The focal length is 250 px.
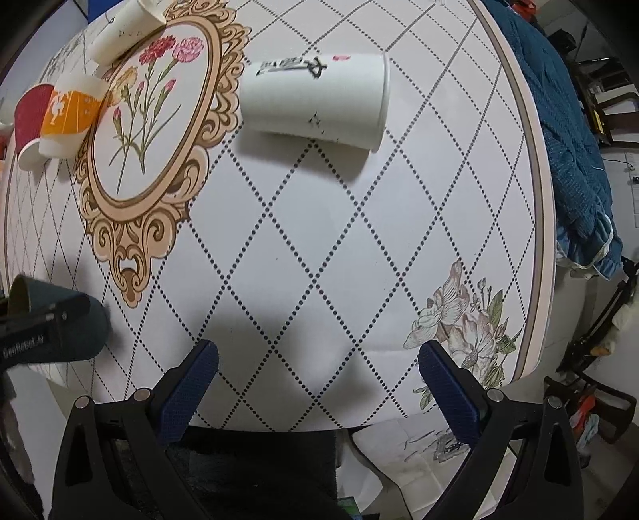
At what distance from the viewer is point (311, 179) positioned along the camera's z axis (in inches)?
6.86

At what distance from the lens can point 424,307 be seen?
7.55 inches

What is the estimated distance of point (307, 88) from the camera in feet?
0.359

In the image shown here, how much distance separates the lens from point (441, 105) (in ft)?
0.547

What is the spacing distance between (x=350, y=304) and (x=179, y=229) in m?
0.149

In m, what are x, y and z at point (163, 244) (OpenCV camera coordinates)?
(-0.127, -0.023, 0.176)

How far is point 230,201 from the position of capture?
6.84 inches

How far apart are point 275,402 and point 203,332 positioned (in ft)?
0.292

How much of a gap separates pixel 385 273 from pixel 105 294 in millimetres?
266

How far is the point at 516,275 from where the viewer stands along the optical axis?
193mm

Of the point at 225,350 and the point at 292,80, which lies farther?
the point at 225,350

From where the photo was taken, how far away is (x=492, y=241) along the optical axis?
187mm

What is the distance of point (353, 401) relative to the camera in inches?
7.89

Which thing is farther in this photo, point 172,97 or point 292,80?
point 172,97

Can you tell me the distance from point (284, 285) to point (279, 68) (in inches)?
5.92

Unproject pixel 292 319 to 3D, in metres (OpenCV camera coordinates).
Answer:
(-0.019, 0.036, 0.188)

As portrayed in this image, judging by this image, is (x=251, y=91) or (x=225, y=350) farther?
(x=225, y=350)

